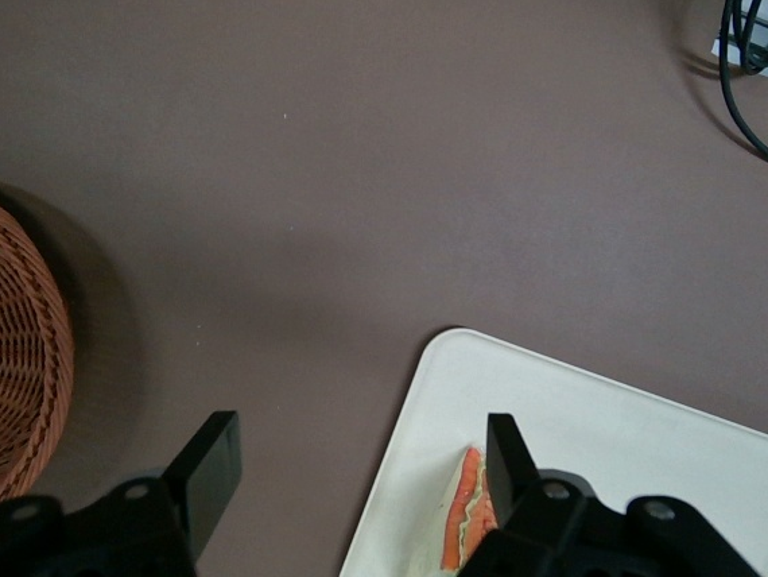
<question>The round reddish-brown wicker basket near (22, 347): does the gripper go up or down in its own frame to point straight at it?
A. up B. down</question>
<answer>B. down</answer>
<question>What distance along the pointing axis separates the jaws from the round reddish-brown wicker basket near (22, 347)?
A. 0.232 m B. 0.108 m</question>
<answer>A. 0.232 m</answer>
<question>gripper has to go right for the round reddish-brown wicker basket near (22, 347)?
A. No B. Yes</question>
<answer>A. No</answer>
